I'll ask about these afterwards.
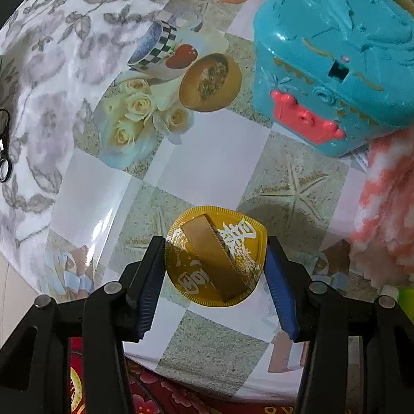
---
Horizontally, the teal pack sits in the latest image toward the right.
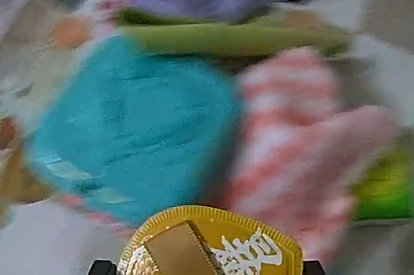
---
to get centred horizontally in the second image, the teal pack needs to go right.
